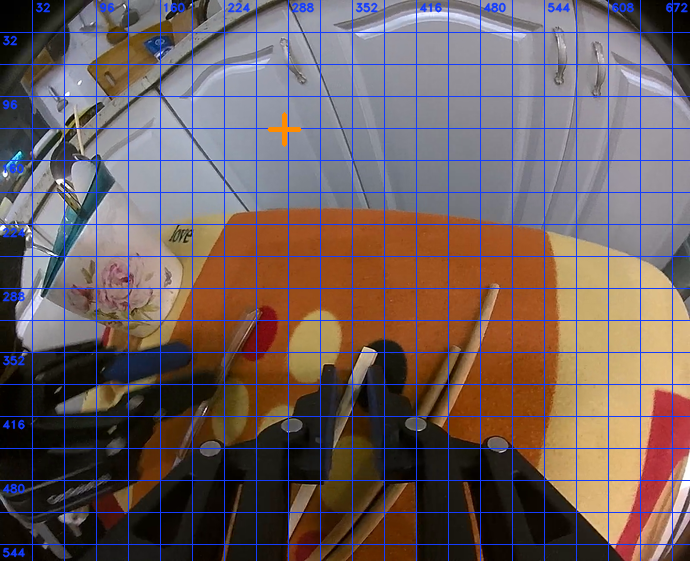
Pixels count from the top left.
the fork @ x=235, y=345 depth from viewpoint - 15.6 centimetres
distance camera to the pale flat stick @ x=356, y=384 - 12.5 centimetres
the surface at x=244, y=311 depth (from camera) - 16.8 centimetres
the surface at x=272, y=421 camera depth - 13.1 centimetres
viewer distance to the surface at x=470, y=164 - 43.1 centimetres
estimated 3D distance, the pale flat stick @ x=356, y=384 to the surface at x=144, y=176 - 72.9 centimetres
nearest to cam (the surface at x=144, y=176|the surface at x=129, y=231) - the surface at x=129, y=231
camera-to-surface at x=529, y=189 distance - 41.2 centimetres
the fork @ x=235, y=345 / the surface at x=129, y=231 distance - 12.8 centimetres
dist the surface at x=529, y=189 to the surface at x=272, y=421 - 58.6 centimetres
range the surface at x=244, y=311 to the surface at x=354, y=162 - 50.5 centimetres
